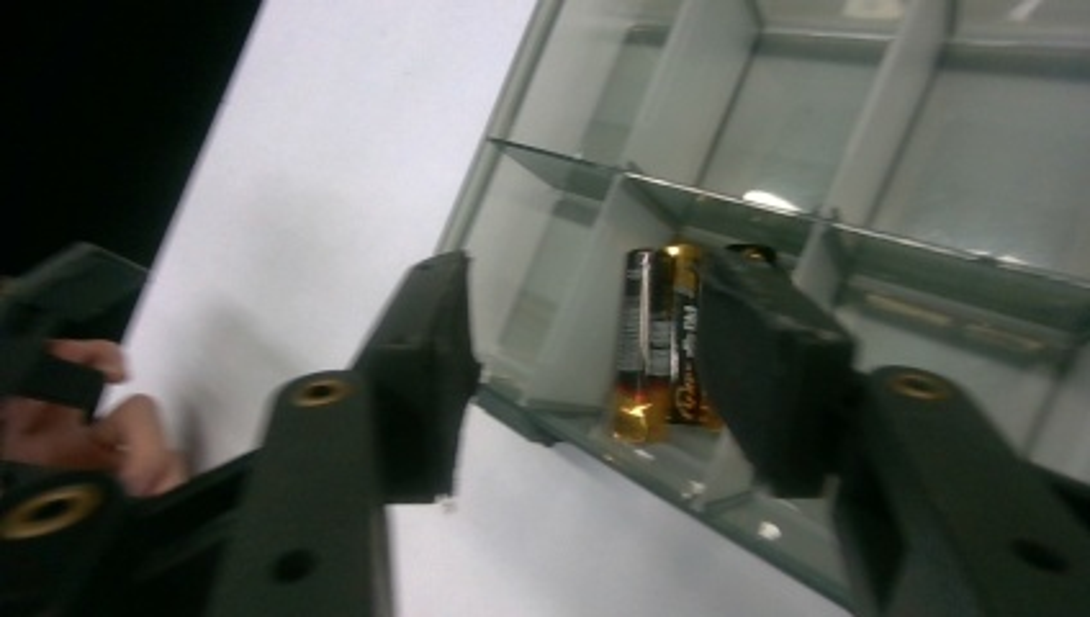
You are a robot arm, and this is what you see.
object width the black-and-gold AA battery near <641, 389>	13 millimetres
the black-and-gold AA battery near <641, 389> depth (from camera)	146 millimetres
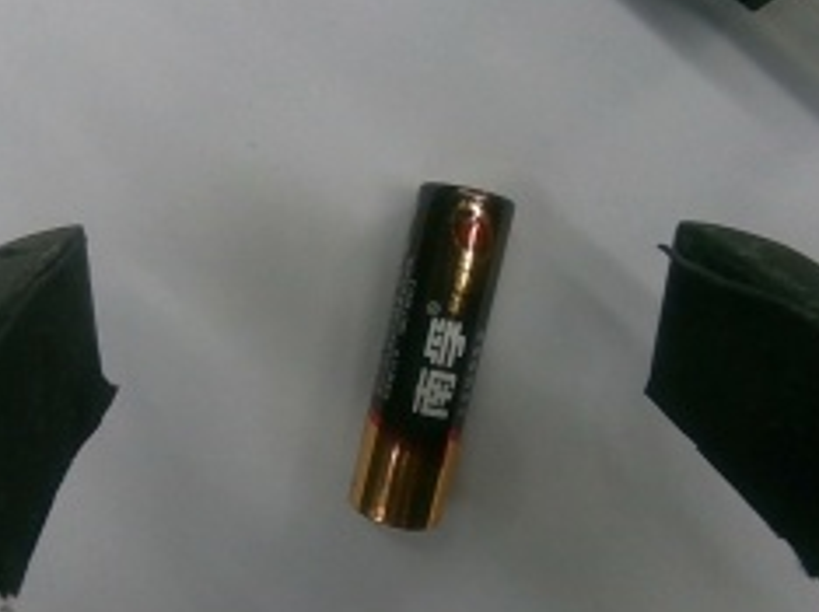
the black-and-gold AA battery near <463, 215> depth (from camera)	103 millimetres
